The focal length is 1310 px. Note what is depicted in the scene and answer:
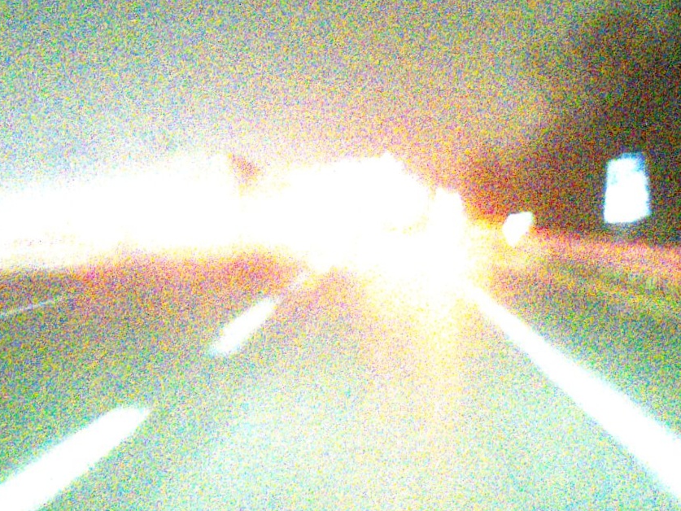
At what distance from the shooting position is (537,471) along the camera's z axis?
8.11m

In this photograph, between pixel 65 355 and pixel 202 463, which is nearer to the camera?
pixel 202 463

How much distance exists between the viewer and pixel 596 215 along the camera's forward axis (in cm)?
3738

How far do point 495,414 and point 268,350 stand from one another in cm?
489

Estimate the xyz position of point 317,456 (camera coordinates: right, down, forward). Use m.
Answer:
(-0.15, 1.24, 8.60)

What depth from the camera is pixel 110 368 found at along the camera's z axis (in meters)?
13.4

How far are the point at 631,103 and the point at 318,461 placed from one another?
3041 cm

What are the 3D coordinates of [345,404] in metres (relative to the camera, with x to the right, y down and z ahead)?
(0.04, 1.16, 10.74)

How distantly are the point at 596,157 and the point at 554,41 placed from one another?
3390 millimetres

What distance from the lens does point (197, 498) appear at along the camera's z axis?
721 centimetres

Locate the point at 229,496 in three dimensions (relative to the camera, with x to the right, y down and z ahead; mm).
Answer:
(-606, 1266, 7338)

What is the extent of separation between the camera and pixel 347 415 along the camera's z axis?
10155 mm

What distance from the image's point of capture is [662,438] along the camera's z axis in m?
9.18

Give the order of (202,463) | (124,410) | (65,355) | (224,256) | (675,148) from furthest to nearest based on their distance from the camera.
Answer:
(224,256) > (675,148) > (65,355) > (124,410) > (202,463)

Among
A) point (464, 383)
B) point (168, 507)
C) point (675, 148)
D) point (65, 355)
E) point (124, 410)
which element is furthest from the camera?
point (675, 148)

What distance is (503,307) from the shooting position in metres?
22.3

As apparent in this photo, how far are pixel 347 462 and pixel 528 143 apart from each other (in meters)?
30.1

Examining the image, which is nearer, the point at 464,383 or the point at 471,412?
the point at 471,412

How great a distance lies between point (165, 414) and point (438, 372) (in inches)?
147

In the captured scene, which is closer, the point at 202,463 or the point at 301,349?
the point at 202,463

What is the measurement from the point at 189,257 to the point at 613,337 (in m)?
21.3

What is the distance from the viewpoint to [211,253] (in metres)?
53.2

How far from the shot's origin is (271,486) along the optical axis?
7599 mm
